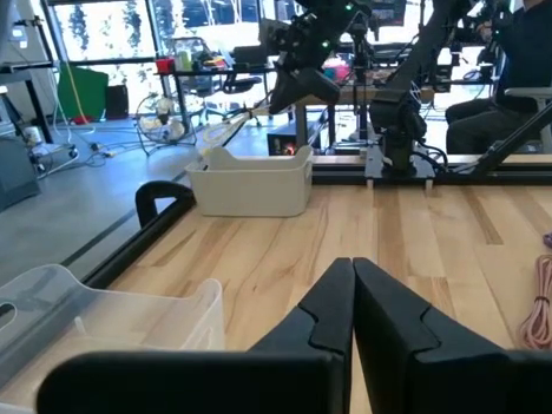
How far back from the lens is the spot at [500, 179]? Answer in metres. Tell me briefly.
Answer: The spot at [500, 179] sits about 0.64 m away.
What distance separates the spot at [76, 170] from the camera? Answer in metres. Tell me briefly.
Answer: 3.81 m, roughly.
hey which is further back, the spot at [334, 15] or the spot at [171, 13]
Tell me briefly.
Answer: The spot at [171, 13], by depth.
